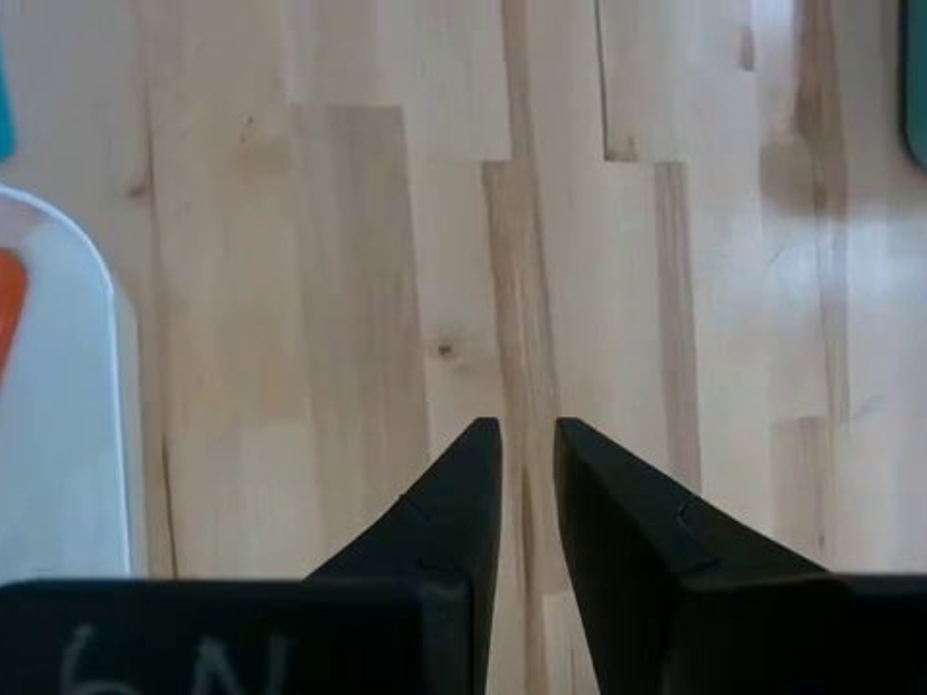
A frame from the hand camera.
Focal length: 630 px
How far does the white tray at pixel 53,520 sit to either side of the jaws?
Left by 14.7 centimeters
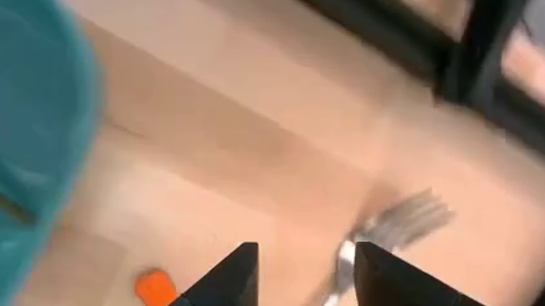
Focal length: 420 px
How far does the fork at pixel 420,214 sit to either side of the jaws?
Right by 6.8 centimeters
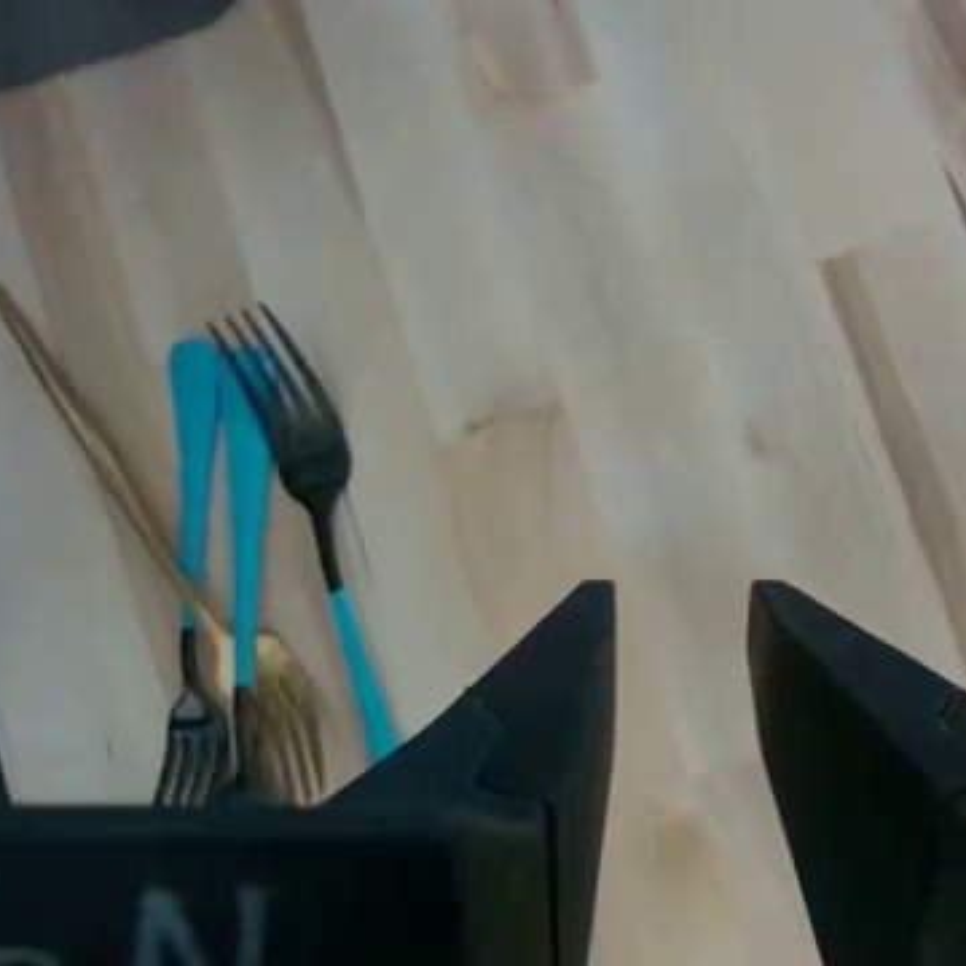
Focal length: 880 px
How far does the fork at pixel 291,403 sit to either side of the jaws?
Left by 11.9 centimeters
